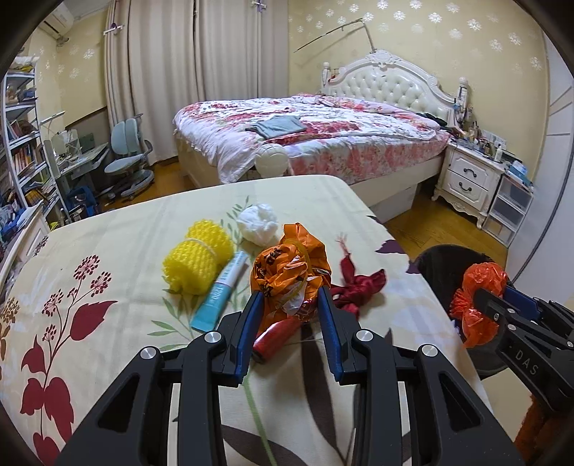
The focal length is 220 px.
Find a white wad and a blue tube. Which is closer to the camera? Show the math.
White wad: pixel (259, 224), depth ~ 23.7 cm
Blue tube: pixel (222, 291), depth ~ 19.5 cm
Comparison: 19.5 < 23.7
Closer to the camera: blue tube
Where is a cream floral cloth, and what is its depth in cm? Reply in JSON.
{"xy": [107, 251], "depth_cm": 25.4}
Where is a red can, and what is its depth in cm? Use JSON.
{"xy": [276, 338], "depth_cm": 15.3}
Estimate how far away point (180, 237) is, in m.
0.273
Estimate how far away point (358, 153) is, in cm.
79.3
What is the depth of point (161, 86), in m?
1.790
